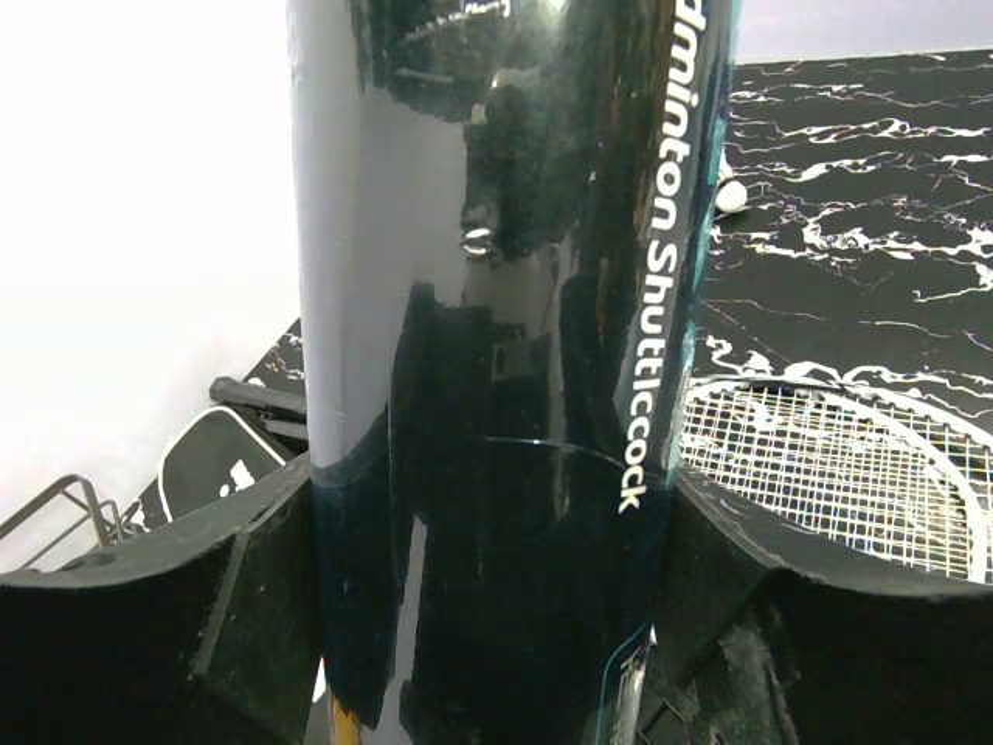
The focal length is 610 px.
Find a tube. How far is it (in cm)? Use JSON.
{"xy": [508, 159], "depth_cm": 7.2}
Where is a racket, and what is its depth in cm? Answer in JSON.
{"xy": [866, 466], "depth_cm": 36.7}
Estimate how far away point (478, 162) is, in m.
0.07
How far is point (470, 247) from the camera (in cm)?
7.5
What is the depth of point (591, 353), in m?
0.08
